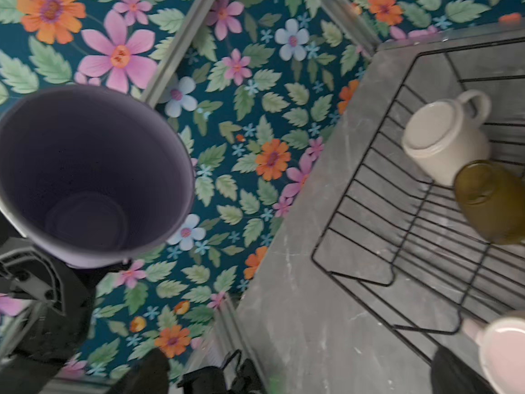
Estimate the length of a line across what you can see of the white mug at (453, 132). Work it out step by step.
Real size ≈ 12.8 cm
Opposite edges: (415, 161), (491, 105)
Size in the image = √((491 − 415)² + (161 − 105)²) = 94 px
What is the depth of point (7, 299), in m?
0.621
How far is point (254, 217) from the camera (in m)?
0.799
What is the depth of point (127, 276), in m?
0.708
